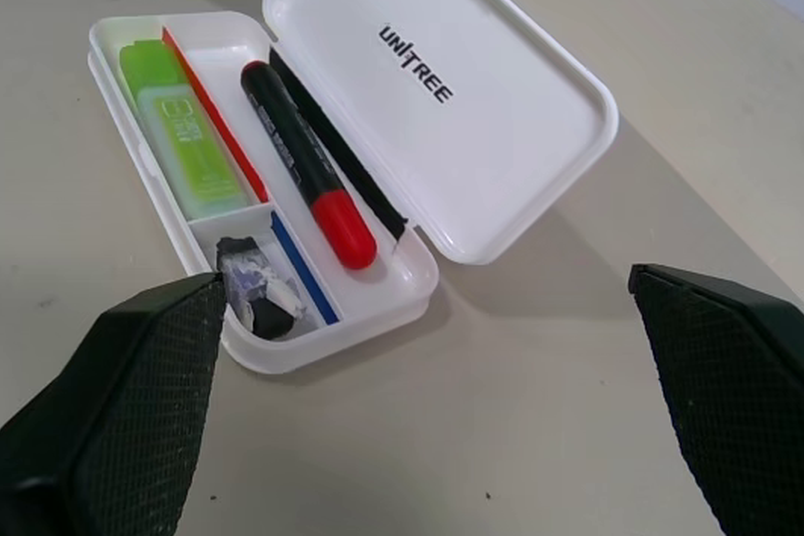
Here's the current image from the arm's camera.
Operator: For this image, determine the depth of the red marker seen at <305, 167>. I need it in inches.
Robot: 11.2 in
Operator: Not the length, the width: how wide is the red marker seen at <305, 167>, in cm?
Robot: 2.0 cm
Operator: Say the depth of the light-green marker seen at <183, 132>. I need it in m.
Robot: 0.273 m
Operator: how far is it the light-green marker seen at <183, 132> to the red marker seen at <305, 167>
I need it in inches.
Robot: 2.3 in
